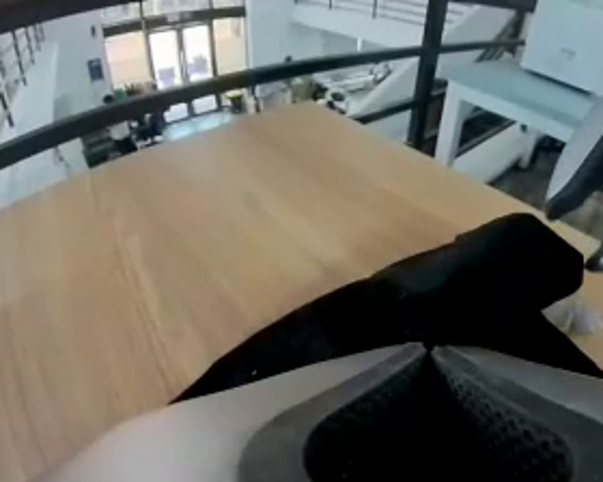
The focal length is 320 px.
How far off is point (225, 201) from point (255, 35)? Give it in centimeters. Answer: Around 733.3 centimeters, point to point.
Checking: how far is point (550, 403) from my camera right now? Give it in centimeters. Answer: Estimated at 5.7 centimeters.
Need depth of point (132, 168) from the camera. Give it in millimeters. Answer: Looks like 431 millimeters.
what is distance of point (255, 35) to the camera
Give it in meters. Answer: About 6.302 meters.
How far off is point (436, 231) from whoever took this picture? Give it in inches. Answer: Roughly 12.2 inches from the viewpoint.
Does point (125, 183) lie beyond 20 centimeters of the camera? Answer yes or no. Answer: Yes
